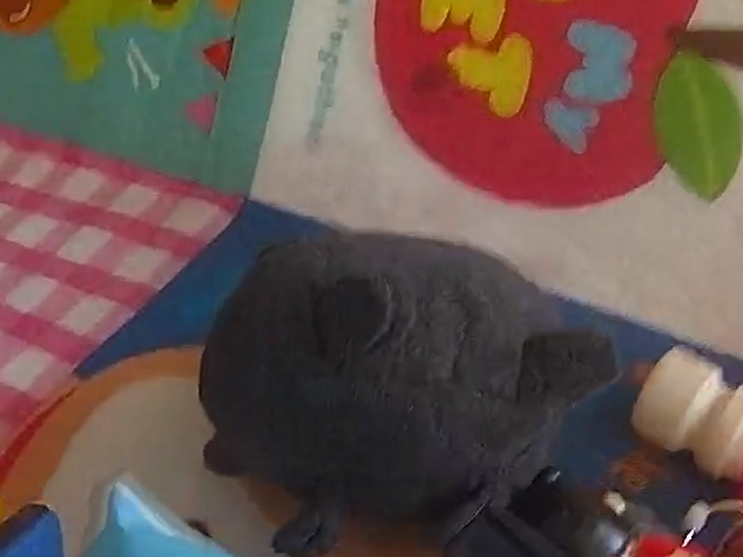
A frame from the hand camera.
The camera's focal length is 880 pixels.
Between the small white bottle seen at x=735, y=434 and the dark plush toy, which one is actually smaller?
small white bottle
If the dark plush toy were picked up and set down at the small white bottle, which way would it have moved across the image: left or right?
right
